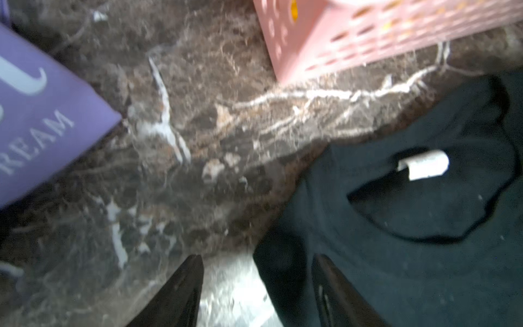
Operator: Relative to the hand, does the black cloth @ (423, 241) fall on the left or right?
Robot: right
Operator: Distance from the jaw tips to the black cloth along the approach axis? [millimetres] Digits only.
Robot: 33
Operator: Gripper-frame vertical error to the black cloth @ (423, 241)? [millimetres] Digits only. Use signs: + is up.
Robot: -24
